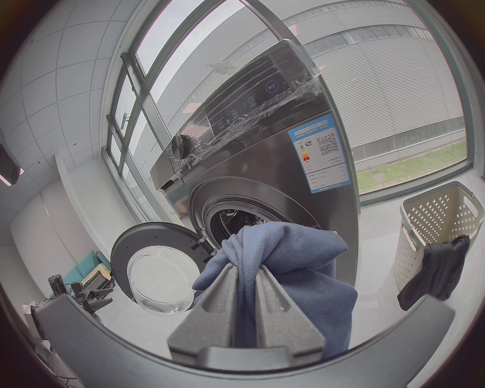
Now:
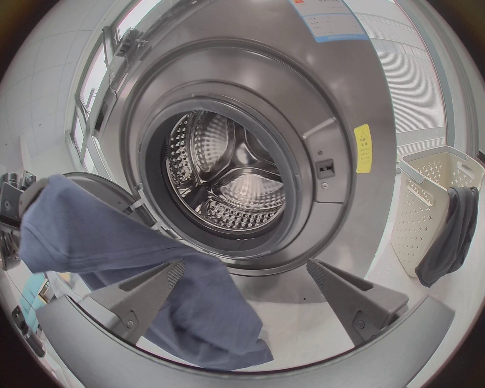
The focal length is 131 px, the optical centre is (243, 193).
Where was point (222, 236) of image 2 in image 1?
hidden
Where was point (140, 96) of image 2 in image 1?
[204, 188]
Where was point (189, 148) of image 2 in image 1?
hidden
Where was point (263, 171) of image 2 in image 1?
hidden
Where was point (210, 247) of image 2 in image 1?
hidden
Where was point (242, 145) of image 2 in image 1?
hidden
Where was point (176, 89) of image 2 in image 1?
[232, 195]
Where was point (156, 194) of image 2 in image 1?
[215, 235]
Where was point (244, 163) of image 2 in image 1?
hidden
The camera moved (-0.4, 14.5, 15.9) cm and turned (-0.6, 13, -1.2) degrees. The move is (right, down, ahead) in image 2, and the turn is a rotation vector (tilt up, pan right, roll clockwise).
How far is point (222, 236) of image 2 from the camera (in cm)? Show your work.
Same point in image 1: hidden, so can't triangulate
Estimated depth ≈ 33.6 cm
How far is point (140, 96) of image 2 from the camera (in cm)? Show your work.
Same point in image 1: (204, 188)
Lens distortion: too large to triangulate
Estimated depth ≈ 15.1 cm
